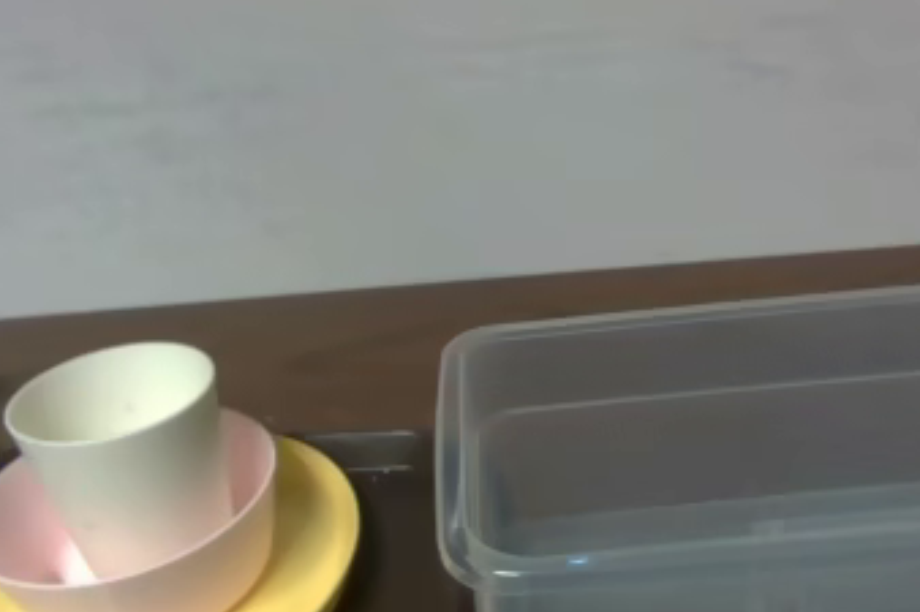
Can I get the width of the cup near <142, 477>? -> My estimate is 6.4 cm.
